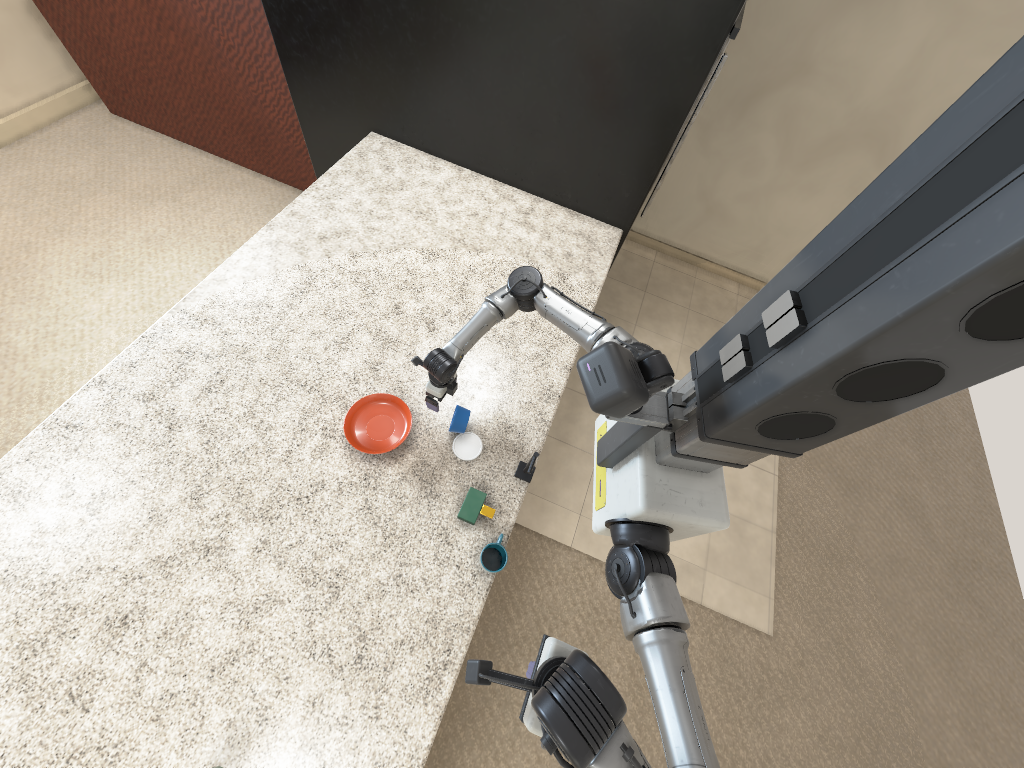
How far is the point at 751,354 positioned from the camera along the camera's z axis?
1.617ft

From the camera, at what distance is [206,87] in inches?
105.06

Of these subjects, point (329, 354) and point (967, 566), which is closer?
point (329, 354)

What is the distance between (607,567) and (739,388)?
1.453ft

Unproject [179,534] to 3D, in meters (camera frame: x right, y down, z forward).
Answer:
(-0.955, 0.432, 1.119)

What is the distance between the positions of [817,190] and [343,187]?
300.7 centimetres

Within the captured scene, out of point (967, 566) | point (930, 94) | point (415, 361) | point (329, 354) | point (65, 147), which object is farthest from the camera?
point (65, 147)

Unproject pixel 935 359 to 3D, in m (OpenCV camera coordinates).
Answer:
(0.387, -0.022, 0.356)

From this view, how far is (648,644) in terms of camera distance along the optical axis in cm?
63.4

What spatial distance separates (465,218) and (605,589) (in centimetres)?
205.3

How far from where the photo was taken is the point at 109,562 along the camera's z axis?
106.4cm

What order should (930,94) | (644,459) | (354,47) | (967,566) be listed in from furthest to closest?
(967,566), (930,94), (354,47), (644,459)

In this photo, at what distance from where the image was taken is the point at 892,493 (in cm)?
262.7

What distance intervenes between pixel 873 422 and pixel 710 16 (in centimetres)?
154.5

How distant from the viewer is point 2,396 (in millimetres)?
2094

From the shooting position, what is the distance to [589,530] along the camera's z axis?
2.21m

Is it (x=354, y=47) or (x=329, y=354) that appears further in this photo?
(x=354, y=47)

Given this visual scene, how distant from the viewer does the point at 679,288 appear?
3242 mm

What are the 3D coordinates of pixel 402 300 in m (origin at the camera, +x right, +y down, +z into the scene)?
(-0.456, -0.348, 1.623)

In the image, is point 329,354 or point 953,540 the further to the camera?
point 953,540

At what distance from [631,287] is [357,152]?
2.15 meters

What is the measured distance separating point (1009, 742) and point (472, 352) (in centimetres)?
342.0

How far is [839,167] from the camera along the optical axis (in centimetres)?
249.7
